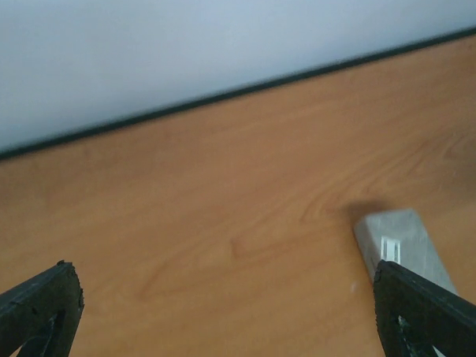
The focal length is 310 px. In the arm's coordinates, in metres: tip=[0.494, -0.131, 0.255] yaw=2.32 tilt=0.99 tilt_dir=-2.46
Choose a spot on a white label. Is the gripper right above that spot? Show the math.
White label: at (391, 246)
Spot straight below the gripper: (201, 333)
Offset right in the image ≈ 0.196 m
Offset up in the image ≈ 0.080 m
Image right, in the arm's axes = (cos(yaw), sin(yaw)) = (cos(2.32), sin(2.32)) = (-0.681, 0.732)
Image up, in the arm's axes = (-sin(yaw), cos(yaw)) = (-0.732, -0.681)
Move = offset right × image right + offset up × image up = 0.196 × (-0.681, 0.732) + 0.080 × (-0.732, -0.681) = (-0.192, 0.089) m
Goal = tip + move = (0.494, -0.131) + (-0.192, 0.089) = (0.302, -0.042) m
Length of the move = √((-0.192)² + 0.089²) = 0.212 m
Lined up (within 0.02 m)? 0.212 ≥ 0.02, so no
